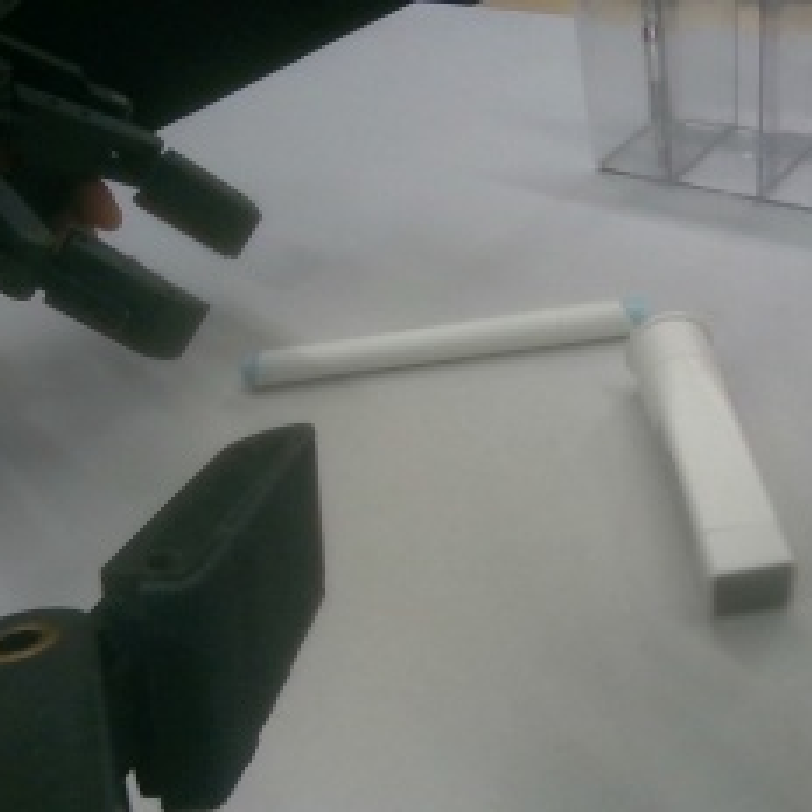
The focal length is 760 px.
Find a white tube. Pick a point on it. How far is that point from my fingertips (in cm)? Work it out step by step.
Where the fingertips would meet: pixel (563, 464), depth ~ 11.2 cm
White tube: pixel (670, 358), depth ~ 21.6 cm
Ahead = object depth - fingertip depth = 21.6 - 11.2 = 10.4 cm
Right of the fingertips ~ 3.8 cm
Down from the fingertips ~ -2.4 cm
Total distance = sqrt(ahead**2 + right**2 + down**2) = sqrt(10.4**2 + 3.8**2 + (-2.4)**2) = 11.3 cm
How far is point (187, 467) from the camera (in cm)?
26.0
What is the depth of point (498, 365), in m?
0.267
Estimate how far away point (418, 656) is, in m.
0.191
